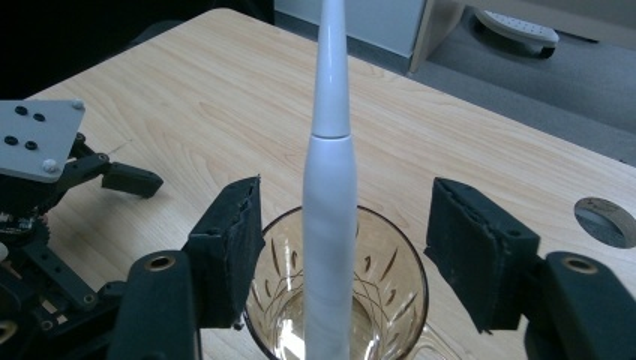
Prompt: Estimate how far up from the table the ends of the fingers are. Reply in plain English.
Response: I'd estimate 5.5 in.

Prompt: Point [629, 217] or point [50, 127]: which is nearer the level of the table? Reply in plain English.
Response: It's point [629, 217].

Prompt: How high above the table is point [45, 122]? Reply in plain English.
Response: Its height is 4.6 in.

